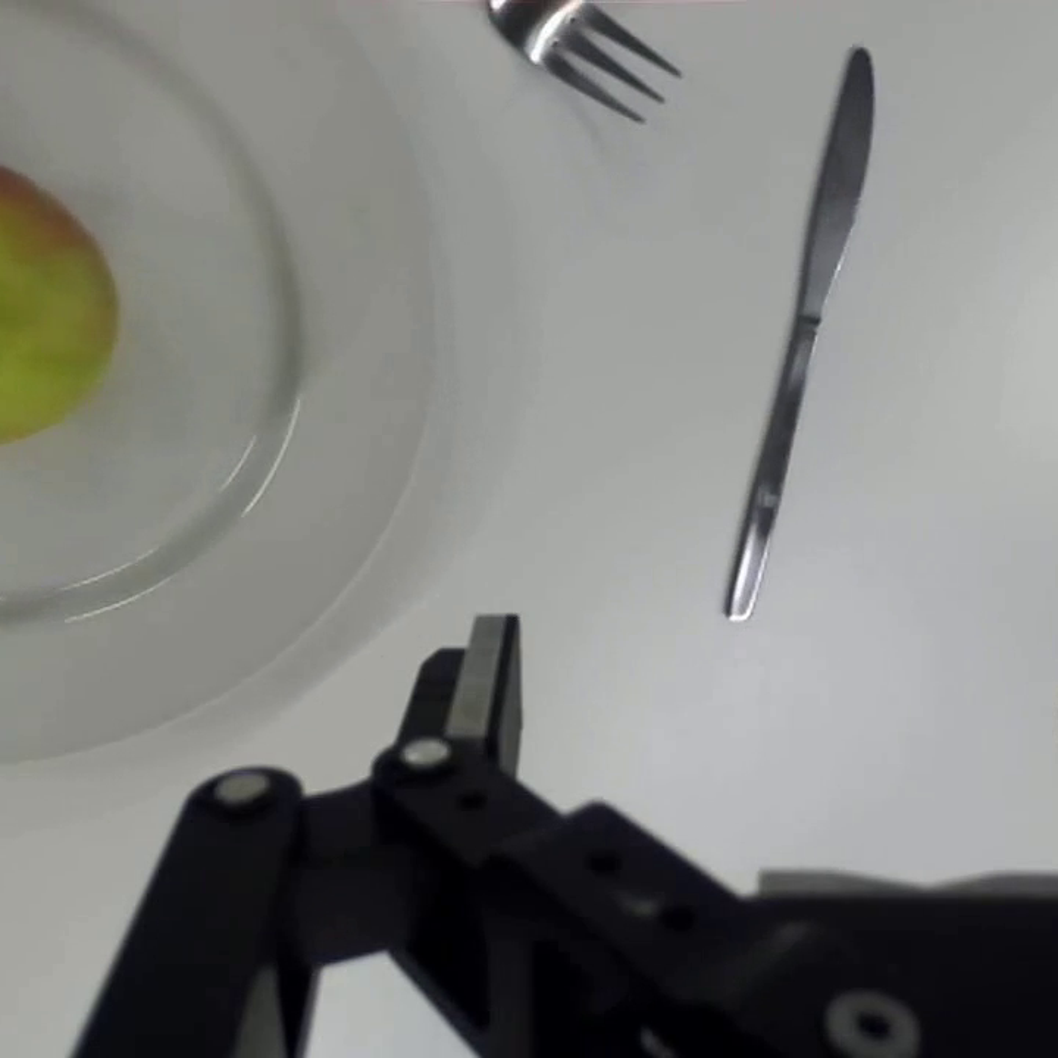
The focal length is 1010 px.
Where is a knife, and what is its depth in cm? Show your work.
Location: (804, 337)
Opposite edges: (732, 619), (870, 56)
Span in the image = √((870 − 732)² + (619 − 56)²) = 580 px
True span ≈ 20.8 cm
Depth = focal length × true span ÷ span in the image = 1010 × 20.8 ÷ 580 = 36.2 cm
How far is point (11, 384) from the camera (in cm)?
22.5
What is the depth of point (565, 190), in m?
0.326
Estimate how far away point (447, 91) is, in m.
0.306
